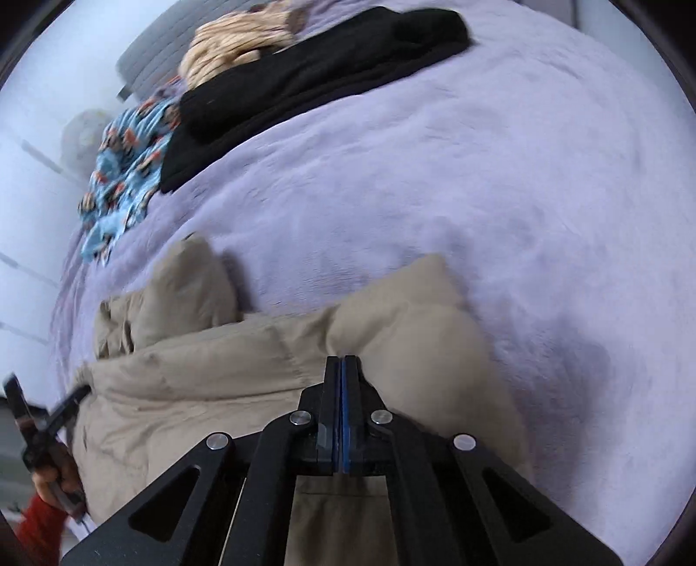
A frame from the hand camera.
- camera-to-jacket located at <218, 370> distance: 14.2cm
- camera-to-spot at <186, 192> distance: 29.8cm
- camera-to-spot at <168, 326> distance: 17.0cm
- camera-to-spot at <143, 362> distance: 15.2cm
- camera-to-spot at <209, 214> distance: 27.4cm
